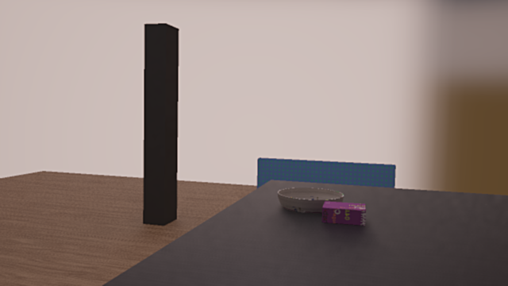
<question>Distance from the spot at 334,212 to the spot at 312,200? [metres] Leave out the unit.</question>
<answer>0.073</answer>
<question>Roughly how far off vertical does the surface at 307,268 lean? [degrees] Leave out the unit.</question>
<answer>90</answer>
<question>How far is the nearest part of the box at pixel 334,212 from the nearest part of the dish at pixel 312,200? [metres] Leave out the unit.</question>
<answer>0.008</answer>
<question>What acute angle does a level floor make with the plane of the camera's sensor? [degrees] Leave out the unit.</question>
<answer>86</answer>
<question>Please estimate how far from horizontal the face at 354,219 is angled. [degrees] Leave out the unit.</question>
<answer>90</answer>
